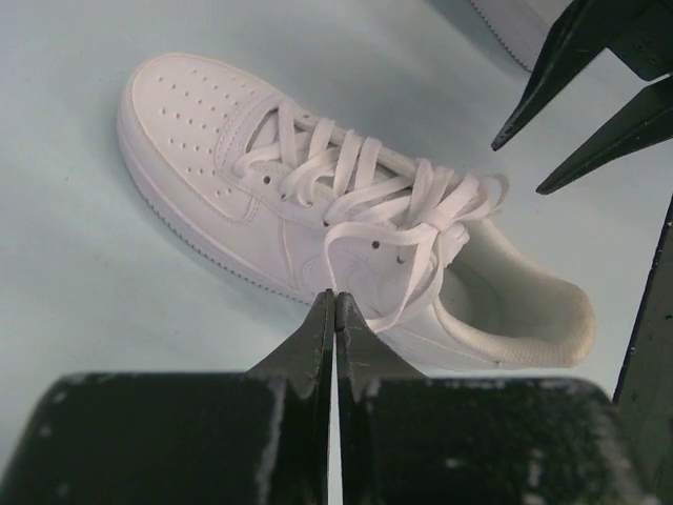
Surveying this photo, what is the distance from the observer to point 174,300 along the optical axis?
9.83 inches

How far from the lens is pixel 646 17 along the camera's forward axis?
19.0 cm

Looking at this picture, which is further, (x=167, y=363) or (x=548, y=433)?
(x=167, y=363)

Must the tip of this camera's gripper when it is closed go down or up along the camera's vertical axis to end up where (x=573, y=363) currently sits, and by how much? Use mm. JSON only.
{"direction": "down", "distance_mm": 35}

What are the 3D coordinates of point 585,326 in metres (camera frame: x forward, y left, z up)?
(0.202, -0.122, -0.035)

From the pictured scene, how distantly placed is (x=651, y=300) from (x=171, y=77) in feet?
1.401

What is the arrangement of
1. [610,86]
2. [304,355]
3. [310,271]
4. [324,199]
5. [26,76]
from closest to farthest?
[304,355], [324,199], [310,271], [26,76], [610,86]

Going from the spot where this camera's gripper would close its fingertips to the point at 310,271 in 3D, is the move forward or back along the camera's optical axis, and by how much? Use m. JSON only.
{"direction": "forward", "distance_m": 0.069}

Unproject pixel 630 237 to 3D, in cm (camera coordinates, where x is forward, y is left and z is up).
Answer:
(37.7, -26.9, 1.7)

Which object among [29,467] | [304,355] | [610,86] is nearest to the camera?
[29,467]

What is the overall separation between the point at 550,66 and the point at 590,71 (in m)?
0.257

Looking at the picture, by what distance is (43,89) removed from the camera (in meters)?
0.244

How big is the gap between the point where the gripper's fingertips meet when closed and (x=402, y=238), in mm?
50

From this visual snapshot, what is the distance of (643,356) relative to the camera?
0.358 m

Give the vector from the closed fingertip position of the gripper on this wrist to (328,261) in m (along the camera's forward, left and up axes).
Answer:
(0.057, 0.004, 0.015)

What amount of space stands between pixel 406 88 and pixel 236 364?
0.242 meters

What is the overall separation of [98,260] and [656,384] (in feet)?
1.481

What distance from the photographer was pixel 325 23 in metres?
0.310

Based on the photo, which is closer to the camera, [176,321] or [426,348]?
[426,348]

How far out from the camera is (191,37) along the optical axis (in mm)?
277

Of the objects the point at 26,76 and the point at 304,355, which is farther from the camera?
the point at 26,76

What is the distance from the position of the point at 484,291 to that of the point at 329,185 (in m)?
0.130

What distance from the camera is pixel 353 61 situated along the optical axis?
0.313m

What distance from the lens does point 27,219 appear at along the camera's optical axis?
0.232m

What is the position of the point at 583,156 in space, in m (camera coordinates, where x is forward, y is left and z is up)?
(0.216, -0.129, 0.053)

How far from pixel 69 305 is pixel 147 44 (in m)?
0.173

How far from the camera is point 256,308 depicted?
26.4cm
